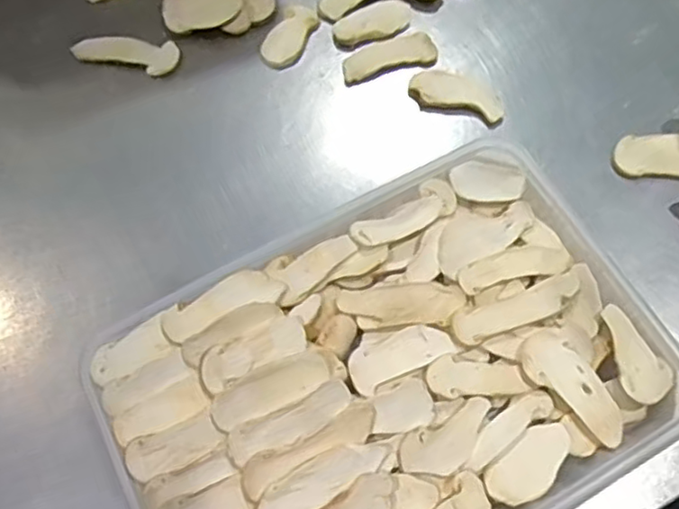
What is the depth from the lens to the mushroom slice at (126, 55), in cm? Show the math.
Edge pixels: (70, 50), (180, 59)
Real size across the line of sight: about 6.4 cm
Apparent size = sqrt((180 - 70)^2 + (59 - 50)^2) = 110 px
Focal length: about 640 px
Depth = focal length * real size / apparent size = 640 * 6.4 / 110 = 37.2 cm
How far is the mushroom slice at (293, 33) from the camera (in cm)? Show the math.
Edge pixels: (306, 6), (270, 67)
Real size across the line of sight: about 4.1 cm
Apparent size = sqrt((306 - 270)^2 + (67 - 6)^2) = 71 px
Depth = focal length * real size / apparent size = 640 * 4.1 / 71 = 37.0 cm
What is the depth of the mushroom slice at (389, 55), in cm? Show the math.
Edge pixels: (342, 69), (435, 46)
Real size across the line of sight: about 5.5 cm
Apparent size = sqrt((435 - 342)^2 + (69 - 46)^2) = 96 px
Depth = focal length * real size / apparent size = 640 * 5.5 / 96 = 36.7 cm
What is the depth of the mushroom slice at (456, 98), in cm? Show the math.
Edge pixels: (408, 84), (504, 111)
Real size across the line of sight: about 5.5 cm
Apparent size = sqrt((504 - 408)^2 + (111 - 84)^2) = 100 px
Depth = focal length * real size / apparent size = 640 * 5.5 / 100 = 35.2 cm
